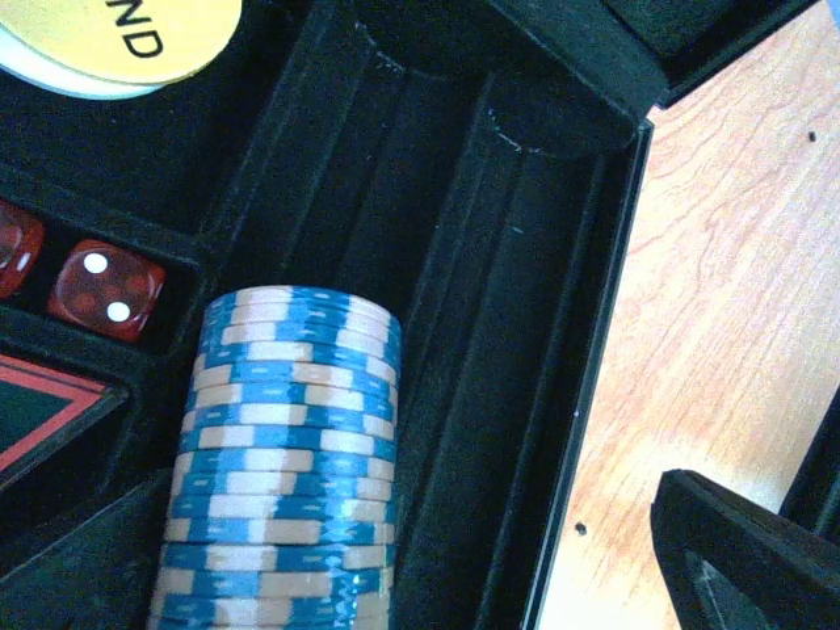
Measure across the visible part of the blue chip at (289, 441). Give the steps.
Real size ≈ 3.6 cm
Edge pixels: (181, 436), (394, 446)
Size in the image = √((394 − 181)² + (446 − 436)²) = 213 px
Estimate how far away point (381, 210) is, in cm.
13.5
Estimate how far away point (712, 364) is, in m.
0.215
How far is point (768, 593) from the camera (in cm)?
6.6
